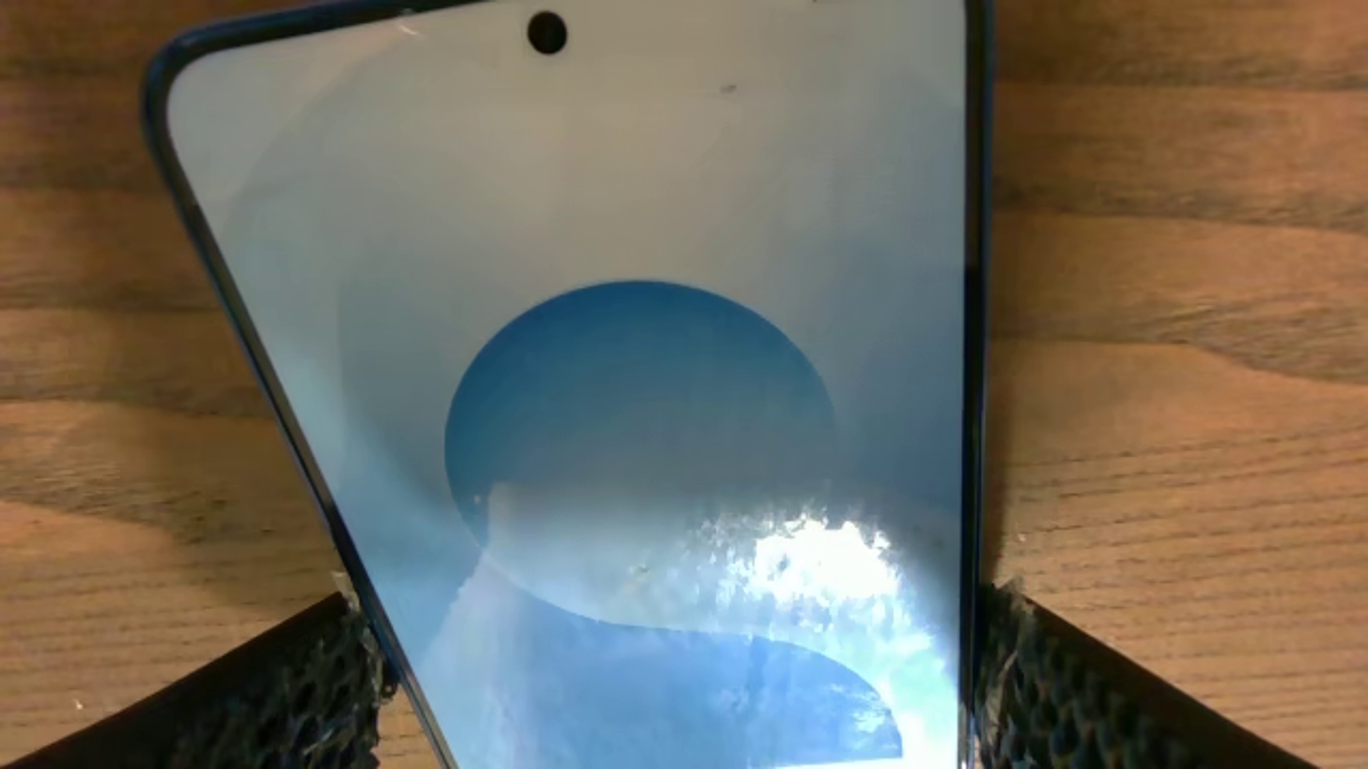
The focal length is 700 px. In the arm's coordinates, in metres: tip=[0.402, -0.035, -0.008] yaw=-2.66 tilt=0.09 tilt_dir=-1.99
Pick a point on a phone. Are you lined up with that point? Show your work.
Phone: pixel (586, 223)
Going straight down, the gripper lands at: (682, 630)
Error right in the image ≈ -0.011 m
Error up in the image ≈ 0.055 m
Image right, in the arm's axes = (cos(yaw), sin(yaw)) = (cos(-2.66), sin(-2.66)) = (-0.886, -0.463)
Image up, in the arm's axes = (-sin(yaw), cos(yaw)) = (0.463, -0.886)
Move = error right × image right + error up × image up = -0.011 × (-0.886, -0.463) + 0.055 × (0.463, -0.886) = (0.035, -0.044) m
Goal = tip + move = (0.402, -0.035) + (0.035, -0.044) = (0.437, -0.079) m
Length of the move = √(0.035² + (-0.044)²) = 0.056 m
Lined up (within 0.02 m)? 0.056 ≥ 0.02, so no
